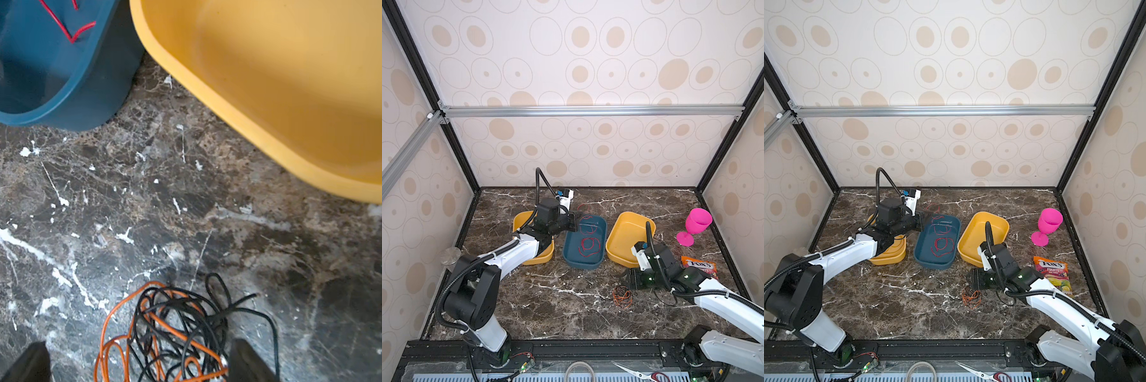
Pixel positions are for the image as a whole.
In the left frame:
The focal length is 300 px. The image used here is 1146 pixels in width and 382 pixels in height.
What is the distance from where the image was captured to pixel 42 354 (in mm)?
82

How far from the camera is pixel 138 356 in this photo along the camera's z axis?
7.46 inches

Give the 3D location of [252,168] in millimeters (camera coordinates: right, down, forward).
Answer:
(34, -12, 180)

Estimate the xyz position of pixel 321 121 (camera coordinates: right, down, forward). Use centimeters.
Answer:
(6.6, -3.4, 17.0)

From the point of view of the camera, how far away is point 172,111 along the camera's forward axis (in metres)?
0.194

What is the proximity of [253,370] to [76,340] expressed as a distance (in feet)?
0.537

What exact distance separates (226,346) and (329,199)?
0.094 m

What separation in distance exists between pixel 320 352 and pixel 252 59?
0.152 meters

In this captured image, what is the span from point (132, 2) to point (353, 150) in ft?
0.417

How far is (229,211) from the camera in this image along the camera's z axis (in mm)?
182

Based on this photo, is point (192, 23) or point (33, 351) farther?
point (192, 23)

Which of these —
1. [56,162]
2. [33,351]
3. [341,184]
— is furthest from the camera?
[56,162]

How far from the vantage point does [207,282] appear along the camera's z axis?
182mm

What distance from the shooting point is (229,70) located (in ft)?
0.599

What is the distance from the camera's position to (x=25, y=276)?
21.6 centimetres

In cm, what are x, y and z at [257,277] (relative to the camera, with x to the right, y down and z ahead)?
(3.5, 4.5, 17.6)

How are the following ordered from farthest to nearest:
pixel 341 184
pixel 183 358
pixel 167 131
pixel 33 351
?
pixel 167 131 > pixel 183 358 > pixel 341 184 > pixel 33 351

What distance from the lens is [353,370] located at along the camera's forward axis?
16.3 cm

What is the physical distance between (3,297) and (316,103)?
0.840 feet

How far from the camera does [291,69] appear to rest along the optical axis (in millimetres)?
176

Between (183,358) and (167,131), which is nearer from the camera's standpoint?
(183,358)

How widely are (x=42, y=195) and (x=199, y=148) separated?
0.126 metres

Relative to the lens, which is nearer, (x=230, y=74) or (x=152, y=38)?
(x=152, y=38)
